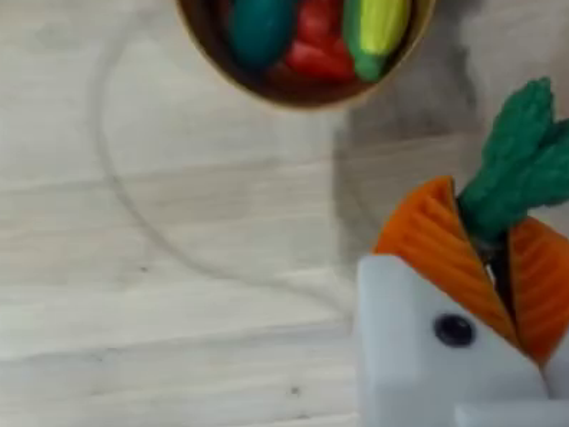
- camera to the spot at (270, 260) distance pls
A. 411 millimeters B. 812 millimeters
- A
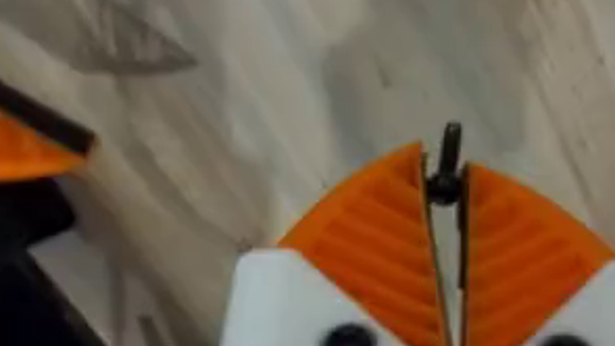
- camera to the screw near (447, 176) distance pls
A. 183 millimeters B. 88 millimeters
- A
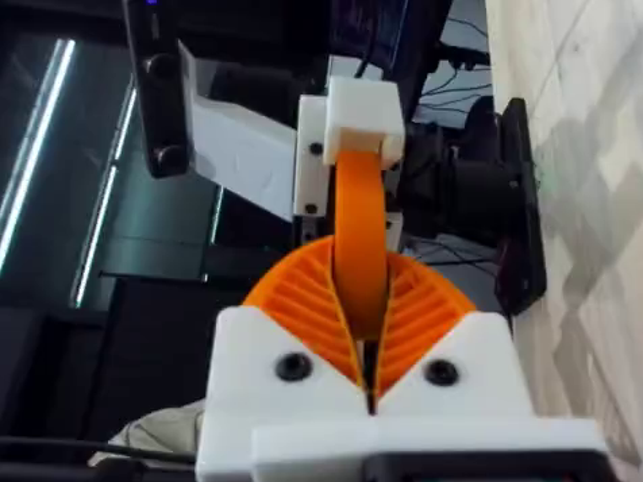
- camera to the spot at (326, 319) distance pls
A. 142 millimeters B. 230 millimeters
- A
